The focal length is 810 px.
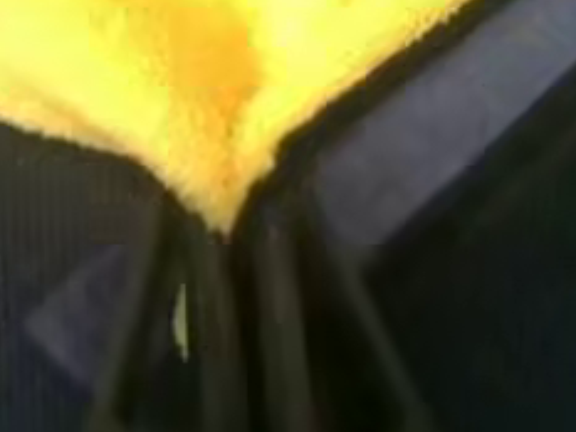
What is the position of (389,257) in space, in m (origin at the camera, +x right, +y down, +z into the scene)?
(0.015, 0.007, 0.128)

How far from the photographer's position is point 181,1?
4.51 inches

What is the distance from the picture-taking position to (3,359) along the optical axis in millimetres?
121

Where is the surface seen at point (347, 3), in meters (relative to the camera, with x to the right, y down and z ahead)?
(0.008, -0.030, 0.116)

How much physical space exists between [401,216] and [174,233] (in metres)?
0.036

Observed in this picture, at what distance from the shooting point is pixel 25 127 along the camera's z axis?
0.377ft

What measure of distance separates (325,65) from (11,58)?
0.044 meters

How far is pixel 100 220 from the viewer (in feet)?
0.393

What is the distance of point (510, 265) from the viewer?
5.16 inches

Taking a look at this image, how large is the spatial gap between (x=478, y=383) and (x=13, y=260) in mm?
76

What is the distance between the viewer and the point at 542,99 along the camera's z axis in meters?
0.128

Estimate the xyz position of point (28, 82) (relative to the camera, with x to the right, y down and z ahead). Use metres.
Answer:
(-0.037, -0.019, 0.109)

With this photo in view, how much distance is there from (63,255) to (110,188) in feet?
0.042

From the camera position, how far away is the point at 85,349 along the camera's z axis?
0.124 meters

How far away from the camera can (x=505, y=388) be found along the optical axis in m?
0.136

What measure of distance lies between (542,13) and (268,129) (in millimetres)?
45

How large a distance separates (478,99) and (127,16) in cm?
5.4

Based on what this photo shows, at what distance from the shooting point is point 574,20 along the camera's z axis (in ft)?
0.414

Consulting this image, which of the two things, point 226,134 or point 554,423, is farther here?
point 554,423

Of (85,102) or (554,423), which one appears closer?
(85,102)
